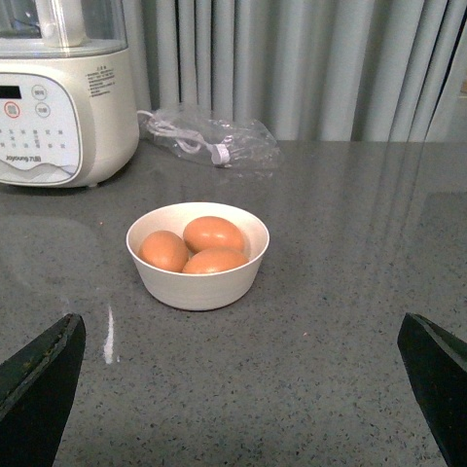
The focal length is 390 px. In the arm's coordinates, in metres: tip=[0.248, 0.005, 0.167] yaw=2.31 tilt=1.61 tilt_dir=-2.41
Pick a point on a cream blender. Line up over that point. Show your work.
Cream blender: at (42, 91)
Where the gripper would land: below the picture
Error right in the picture ≈ -0.186 m
Error up in the picture ≈ 0.372 m
Picture right, in the arm's axes = (cos(yaw), sin(yaw)) = (cos(2.31), sin(2.31)) = (-0.674, 0.739)
Picture up, in the arm's axes = (-sin(yaw), cos(yaw)) = (-0.739, -0.674)
Move = error right × picture right + error up × picture up = -0.186 × (-0.674, 0.739) + 0.372 × (-0.739, -0.674) = (-0.150, -0.388) m
Goal = tip + move = (0.248, 0.005) + (-0.150, -0.388) = (0.098, -0.383) m
Length of the move = √((-0.150)² + (-0.388)²) = 0.416 m
Lined up before moving (within 0.02 m)? 0.416 ≥ 0.02, so no
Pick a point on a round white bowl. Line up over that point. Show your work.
Round white bowl: at (198, 281)
Where the gripper would land: below the picture
Error right in the picture ≈ -0.013 m
Error up in the picture ≈ 0.153 m
Picture right, in the arm's axes = (cos(yaw), sin(yaw)) = (cos(2.31), sin(2.31)) = (-0.674, 0.739)
Picture up, in the arm's axes = (-sin(yaw), cos(yaw)) = (-0.739, -0.674)
Move = error right × picture right + error up × picture up = -0.013 × (-0.674, 0.739) + 0.153 × (-0.739, -0.674) = (-0.104, -0.113) m
Goal = tip + move = (0.248, 0.005) + (-0.104, -0.113) = (0.144, -0.108) m
Length of the move = √((-0.104)² + (-0.113)²) = 0.154 m
Lined up before moving (within 0.02 m)? 0.154 ≥ 0.02, so no
